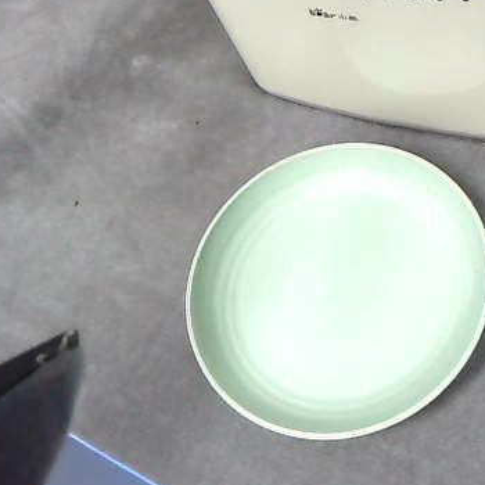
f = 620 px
aligned with the toaster seen at (442, 13) within 0.046 m?
1. No 2. Yes
Answer:
1
what is distance of the plate seen at (338, 291) to the camera
1. 0.41 m 2. 0.27 m 3. 0.63 m
Answer:
1
Relative to my fingertips, how far to the side is the plate seen at (338, 291)?
1. left: 0.02 m 2. right: 0.02 m
Answer:
2
How far is the toaster seen at (442, 13) in front of your fingers, counting only the gripper's forward direction?
1. 0.23 m 2. 0.09 m 3. 0.15 m
Answer:
1
